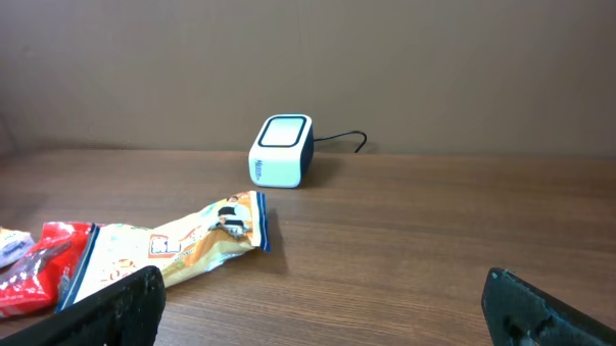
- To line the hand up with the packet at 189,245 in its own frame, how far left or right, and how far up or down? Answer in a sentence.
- The sideways and vertical offset from the gripper's axis to the packet at 189,245 is 14.6 centimetres to the left and 16.0 centimetres down.
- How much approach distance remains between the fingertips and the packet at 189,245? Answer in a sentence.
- Along the tool axis, the packet at 189,245 sits beyond the tool tip by 21.4 centimetres.
